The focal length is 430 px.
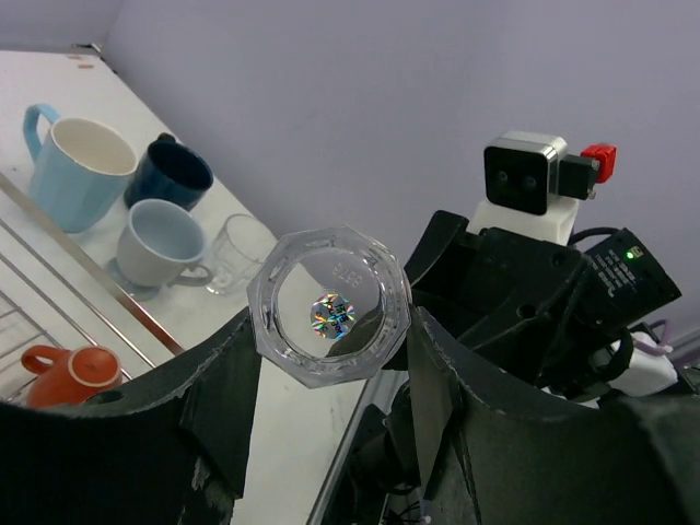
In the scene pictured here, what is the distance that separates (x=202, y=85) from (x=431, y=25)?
1.330 ft

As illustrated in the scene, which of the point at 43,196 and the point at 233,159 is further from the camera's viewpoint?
the point at 233,159

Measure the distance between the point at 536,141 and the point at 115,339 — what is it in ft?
1.435

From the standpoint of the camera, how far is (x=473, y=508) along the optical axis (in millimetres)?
76

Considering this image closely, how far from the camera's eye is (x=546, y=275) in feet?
0.703

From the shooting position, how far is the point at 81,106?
0.623 m

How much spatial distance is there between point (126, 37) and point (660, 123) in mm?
877

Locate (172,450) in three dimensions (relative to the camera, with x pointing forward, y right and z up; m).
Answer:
(0.074, -0.032, -0.032)

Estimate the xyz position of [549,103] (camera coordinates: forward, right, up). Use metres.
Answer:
(0.614, 0.280, 0.236)

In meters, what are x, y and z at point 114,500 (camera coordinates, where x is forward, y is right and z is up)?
(0.057, -0.033, -0.032)

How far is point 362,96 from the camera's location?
0.684 meters

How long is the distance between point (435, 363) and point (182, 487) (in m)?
0.061

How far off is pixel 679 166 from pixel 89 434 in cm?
75.4

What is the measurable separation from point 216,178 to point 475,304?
0.621 metres

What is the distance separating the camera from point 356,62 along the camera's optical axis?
2.187ft

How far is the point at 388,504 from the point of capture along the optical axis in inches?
21.51

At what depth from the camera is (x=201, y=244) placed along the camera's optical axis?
48.8cm

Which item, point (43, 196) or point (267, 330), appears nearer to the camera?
point (267, 330)

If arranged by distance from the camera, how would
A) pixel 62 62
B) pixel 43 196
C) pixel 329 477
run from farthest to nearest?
pixel 62 62 > pixel 329 477 > pixel 43 196

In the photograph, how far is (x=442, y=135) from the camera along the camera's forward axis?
67.3 cm

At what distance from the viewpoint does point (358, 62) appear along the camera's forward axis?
0.666 meters

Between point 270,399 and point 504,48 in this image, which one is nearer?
point 270,399

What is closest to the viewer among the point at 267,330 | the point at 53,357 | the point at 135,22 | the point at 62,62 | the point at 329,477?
the point at 267,330
